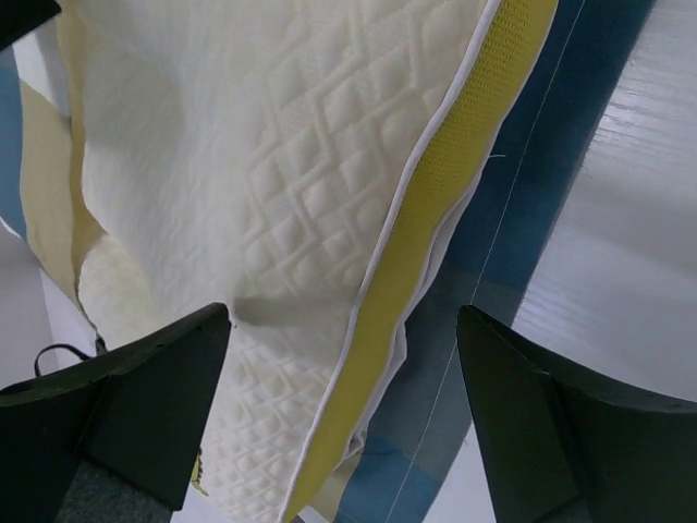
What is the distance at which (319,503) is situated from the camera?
0.35 meters

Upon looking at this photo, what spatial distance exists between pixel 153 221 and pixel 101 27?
0.10 metres

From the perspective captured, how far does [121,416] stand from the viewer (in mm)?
82

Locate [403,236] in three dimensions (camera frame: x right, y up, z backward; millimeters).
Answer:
(15, 7, -142)

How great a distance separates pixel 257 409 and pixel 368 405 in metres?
0.07

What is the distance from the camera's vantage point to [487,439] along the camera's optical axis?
4.50 inches

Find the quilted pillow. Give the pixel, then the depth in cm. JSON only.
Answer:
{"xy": [273, 142], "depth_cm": 12.6}

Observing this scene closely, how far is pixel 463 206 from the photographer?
16.0 cm

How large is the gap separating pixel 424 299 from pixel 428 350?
3.0 centimetres

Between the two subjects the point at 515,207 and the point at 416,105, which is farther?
the point at 515,207

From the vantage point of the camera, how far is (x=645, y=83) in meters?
0.15

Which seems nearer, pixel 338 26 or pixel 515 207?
pixel 338 26

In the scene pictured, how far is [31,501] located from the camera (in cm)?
6.4

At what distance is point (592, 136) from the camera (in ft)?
0.53

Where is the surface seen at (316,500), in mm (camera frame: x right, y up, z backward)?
(-34, -198, -347)

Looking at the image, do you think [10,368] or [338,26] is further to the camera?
[10,368]

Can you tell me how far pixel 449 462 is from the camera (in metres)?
0.25

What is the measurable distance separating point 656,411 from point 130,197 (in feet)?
0.74
